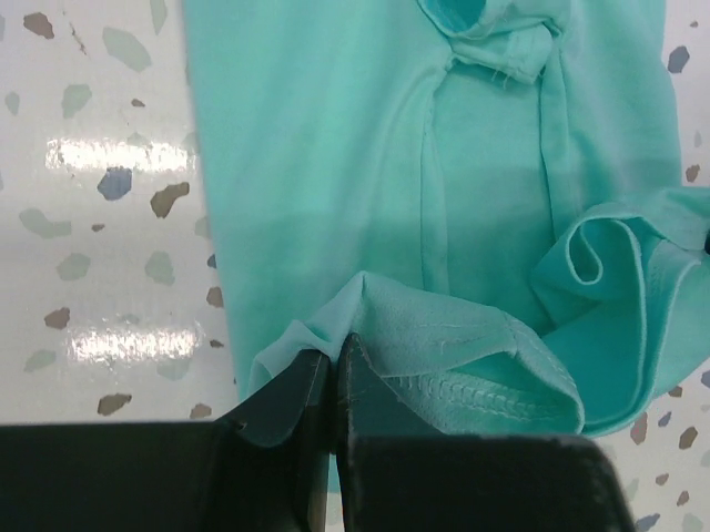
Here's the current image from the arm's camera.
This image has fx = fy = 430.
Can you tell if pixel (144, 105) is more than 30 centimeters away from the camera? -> nope
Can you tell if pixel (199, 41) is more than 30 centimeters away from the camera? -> nope
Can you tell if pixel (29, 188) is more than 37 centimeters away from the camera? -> nope
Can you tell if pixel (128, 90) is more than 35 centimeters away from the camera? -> nope
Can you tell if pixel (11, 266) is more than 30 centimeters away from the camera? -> nope
